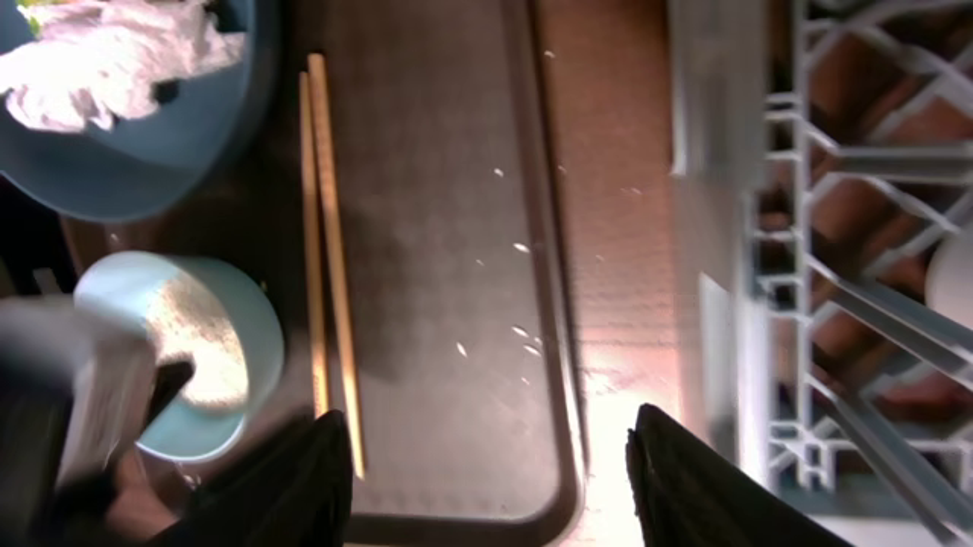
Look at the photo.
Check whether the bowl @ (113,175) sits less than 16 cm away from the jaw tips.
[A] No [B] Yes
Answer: A
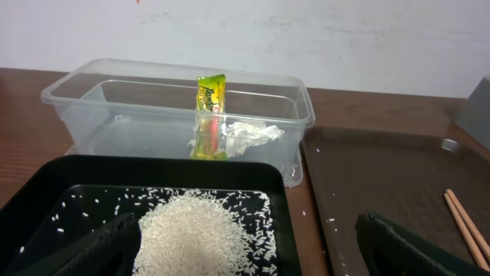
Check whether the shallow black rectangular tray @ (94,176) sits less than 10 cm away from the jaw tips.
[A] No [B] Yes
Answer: A
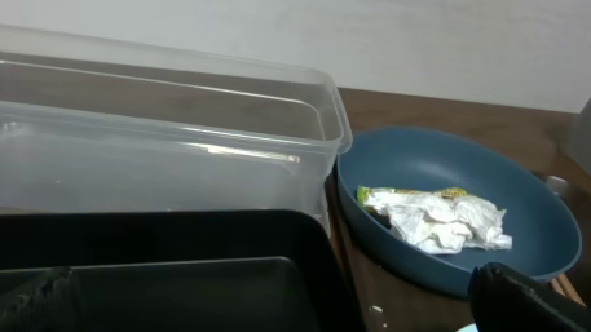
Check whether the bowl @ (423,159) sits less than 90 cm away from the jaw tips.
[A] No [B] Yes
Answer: B
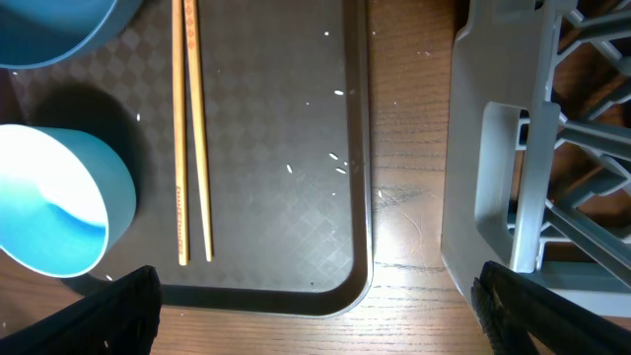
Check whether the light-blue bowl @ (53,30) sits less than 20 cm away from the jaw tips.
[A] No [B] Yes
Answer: A
